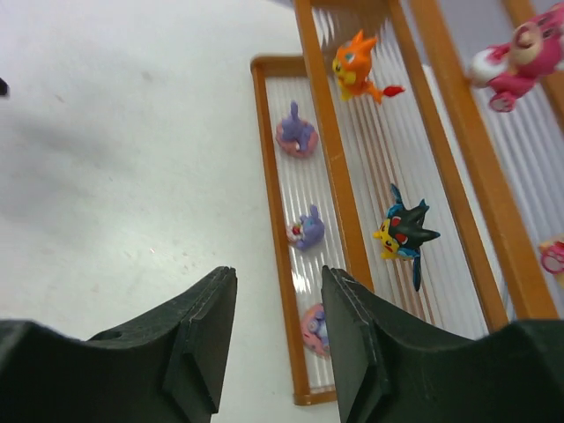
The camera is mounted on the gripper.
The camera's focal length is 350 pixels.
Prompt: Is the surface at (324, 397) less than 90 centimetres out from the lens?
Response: Yes.

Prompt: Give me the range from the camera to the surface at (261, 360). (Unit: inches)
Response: 16.6 inches.

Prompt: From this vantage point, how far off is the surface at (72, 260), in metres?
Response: 0.427 metres.

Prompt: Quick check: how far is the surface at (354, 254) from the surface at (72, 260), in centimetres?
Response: 34.5 centimetres.

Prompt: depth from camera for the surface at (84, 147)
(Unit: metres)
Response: 0.479 metres.

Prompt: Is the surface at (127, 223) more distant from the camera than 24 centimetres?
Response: Yes.

